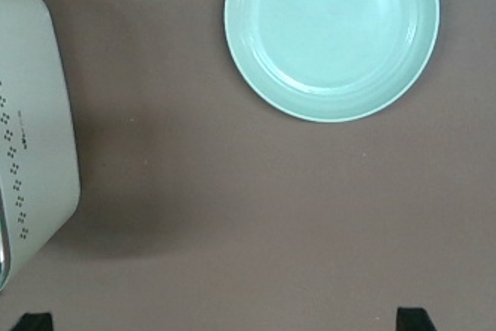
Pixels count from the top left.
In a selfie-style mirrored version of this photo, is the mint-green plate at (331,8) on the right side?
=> No.
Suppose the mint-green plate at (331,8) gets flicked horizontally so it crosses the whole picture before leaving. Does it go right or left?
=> Left.
